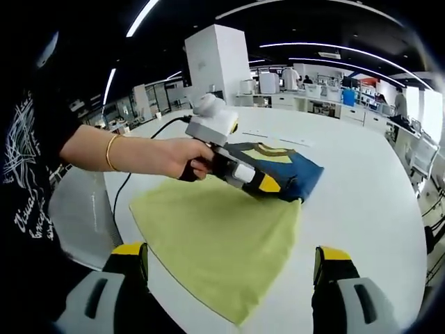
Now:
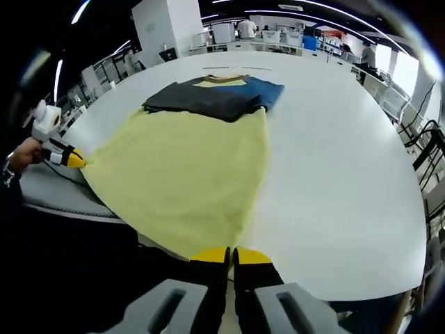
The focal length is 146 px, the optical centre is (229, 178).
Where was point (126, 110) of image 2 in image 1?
hidden
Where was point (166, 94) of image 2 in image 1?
hidden
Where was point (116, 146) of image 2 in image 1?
[147, 212]
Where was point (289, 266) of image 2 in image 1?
out of view
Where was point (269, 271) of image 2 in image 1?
on the gripper
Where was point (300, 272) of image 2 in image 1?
out of view
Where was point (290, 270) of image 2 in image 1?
out of view
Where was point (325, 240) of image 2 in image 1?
out of view
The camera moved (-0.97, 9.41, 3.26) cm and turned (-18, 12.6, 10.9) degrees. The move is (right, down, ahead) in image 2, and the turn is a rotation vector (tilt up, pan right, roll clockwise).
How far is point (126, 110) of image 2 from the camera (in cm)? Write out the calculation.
In image 1: hidden, so can't triangulate
Estimated depth ≈ 34.3 cm
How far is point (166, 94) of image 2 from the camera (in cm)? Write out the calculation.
In image 1: hidden, so can't triangulate
Estimated depth ≈ 31.1 cm
